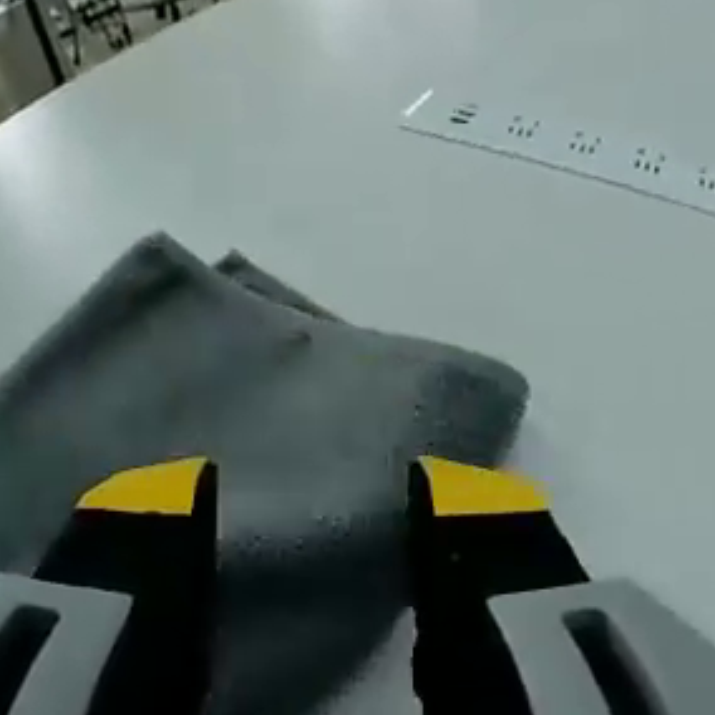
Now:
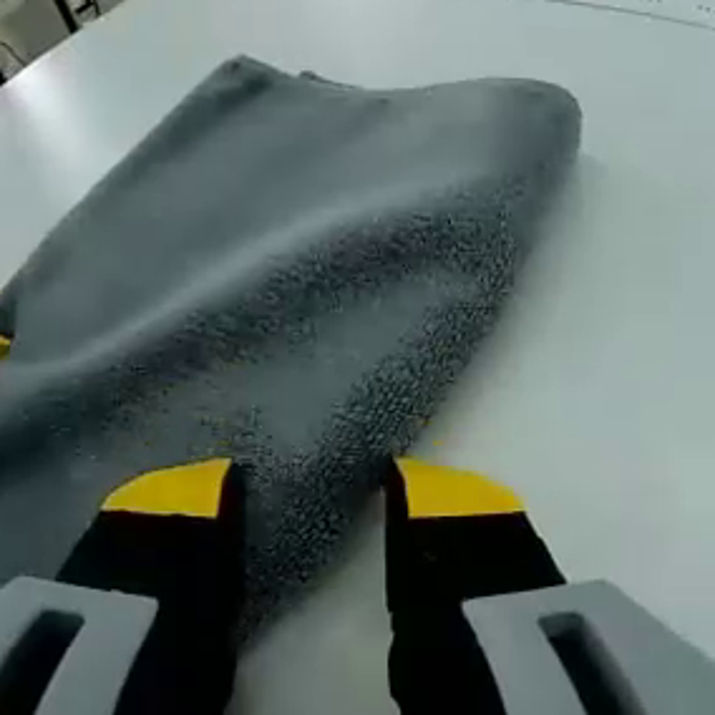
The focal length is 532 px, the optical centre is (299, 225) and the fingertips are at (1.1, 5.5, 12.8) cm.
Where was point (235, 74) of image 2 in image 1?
[153, 260]
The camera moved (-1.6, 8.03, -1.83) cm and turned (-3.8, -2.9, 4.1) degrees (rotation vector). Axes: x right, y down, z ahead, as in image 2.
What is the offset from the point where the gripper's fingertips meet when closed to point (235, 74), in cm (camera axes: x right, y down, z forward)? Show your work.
Same point in image 1: (153, 260)
Lens distortion: small
With the camera's turn undone = (153, 260) rotated by (3.8, 2.9, -4.1) degrees = (183, 234)
Shift in y = 234 − 74 = 160 px
Pixels from centre = 234 − 225 = 9 px
Depth = (focal length × move down − pixels from centre × move ahead) / shift = (532 × 8.03 − 9 × (-1.83)) / 160 = (4271.96 − (-16.47)) / 160 = 4288.43 / 160 = 26.8 cm
Right of the camera ≈ -3.4 cm
Down from the camera ≈ -7.9 cm
From the fingertips = (right, down, depth) − fingertips = (-3.4, -7.9, 26.8) − (1.1, 5.5, 12.8) = (-4.5, -13.4, 14.0) cm
Would the fingertips close on that exact spot? no
